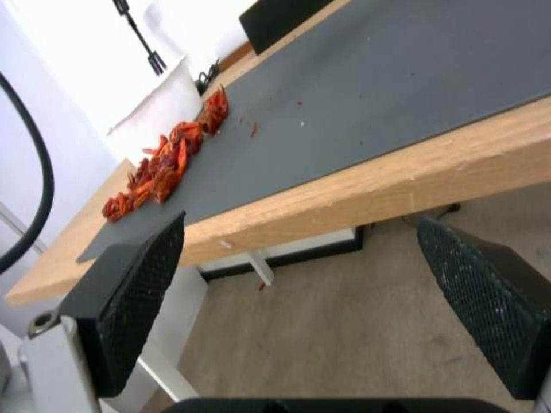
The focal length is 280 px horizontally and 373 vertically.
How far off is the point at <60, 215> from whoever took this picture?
It's 113.4 centimeters away.
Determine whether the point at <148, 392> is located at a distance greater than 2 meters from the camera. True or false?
False.
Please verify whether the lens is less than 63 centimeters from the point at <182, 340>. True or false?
False.
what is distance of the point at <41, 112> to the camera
About 110.9 centimeters.
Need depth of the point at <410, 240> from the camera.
The camera is 113.8 centimeters from the point at <410, 240>.
